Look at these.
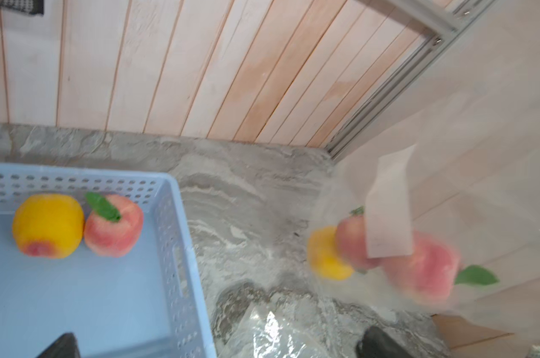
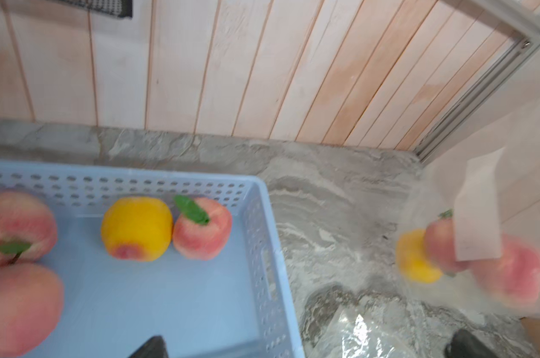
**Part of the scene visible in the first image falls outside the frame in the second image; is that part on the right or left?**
right

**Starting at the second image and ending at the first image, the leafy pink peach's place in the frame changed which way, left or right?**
left

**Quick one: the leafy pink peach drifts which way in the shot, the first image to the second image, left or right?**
right

